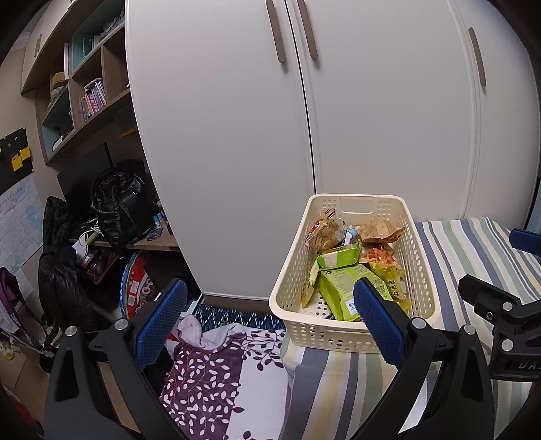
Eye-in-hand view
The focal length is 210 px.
Estimate how far from the lens the purple leaf-patterned cloth near (x=216, y=376) is. Use centimetres. No need to be exact. Digits only.
55
What's the distance to the black backpack near (x=118, y=206) from the camera position (centimetres)? No need to be exact. Digits only.
69
Please report the distance between the lens and the cream perforated basket near (x=298, y=271). Use centimetres. No need to be exact. Digits only.
30
Can you tell how far the surface at (x=373, y=374) is from the camera (centimetres)? No need to be exact. Digits only.
18
